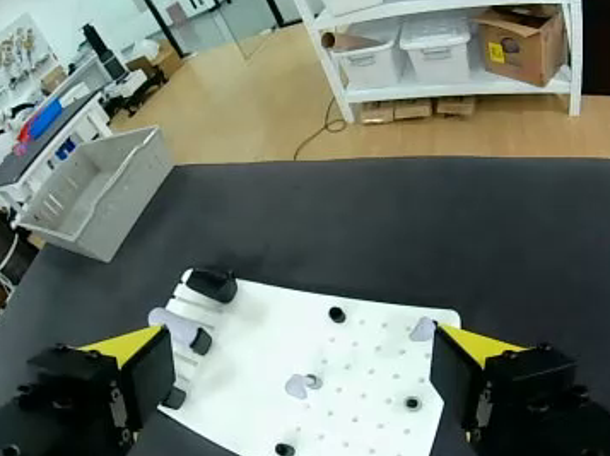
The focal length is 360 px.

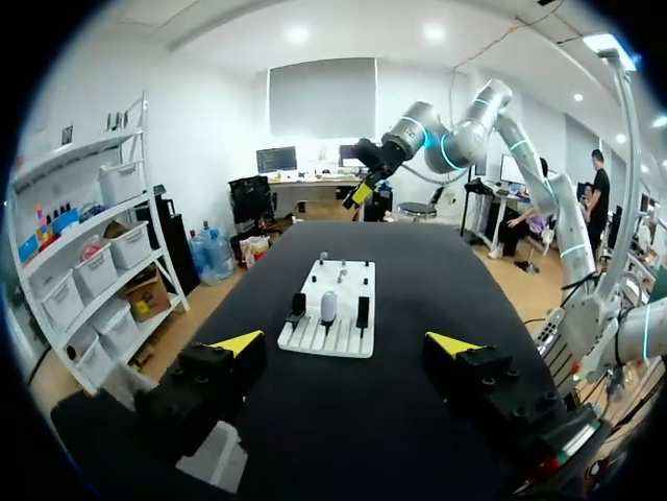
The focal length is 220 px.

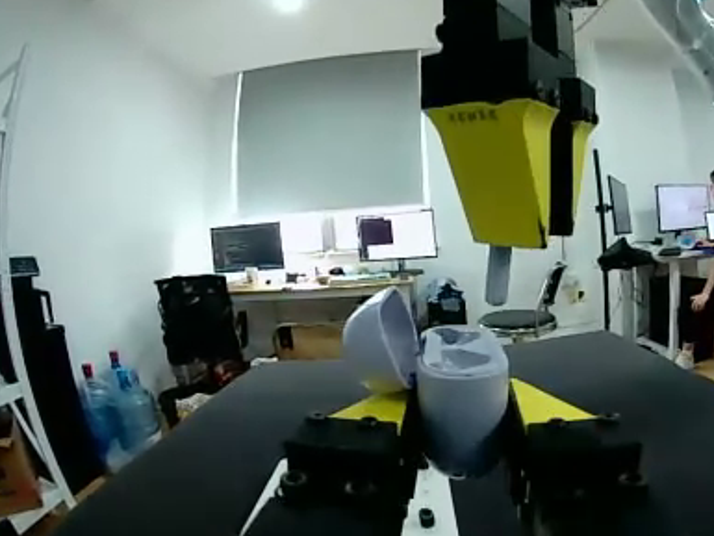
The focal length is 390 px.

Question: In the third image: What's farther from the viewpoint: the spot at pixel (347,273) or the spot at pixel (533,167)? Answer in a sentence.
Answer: I think the spot at pixel (347,273).

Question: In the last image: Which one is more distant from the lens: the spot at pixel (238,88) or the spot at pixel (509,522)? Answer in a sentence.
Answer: The spot at pixel (238,88) is deeper.

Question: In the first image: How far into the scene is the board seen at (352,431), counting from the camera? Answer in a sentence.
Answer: The depth is 23cm.

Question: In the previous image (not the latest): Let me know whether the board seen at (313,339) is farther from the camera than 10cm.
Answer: yes

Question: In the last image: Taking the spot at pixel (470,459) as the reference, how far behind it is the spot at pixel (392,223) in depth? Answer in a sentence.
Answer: I'd say 260cm.

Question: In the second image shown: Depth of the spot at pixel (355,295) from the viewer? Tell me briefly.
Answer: 46cm from the camera.

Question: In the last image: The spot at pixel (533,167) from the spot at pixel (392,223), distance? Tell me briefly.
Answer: Roughly 264cm in a straight line.

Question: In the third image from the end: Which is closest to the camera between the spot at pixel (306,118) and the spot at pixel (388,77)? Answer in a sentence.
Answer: It's the spot at pixel (388,77).

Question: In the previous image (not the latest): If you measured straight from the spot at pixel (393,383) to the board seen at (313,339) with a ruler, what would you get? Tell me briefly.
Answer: Roughly 15cm in a straight line.

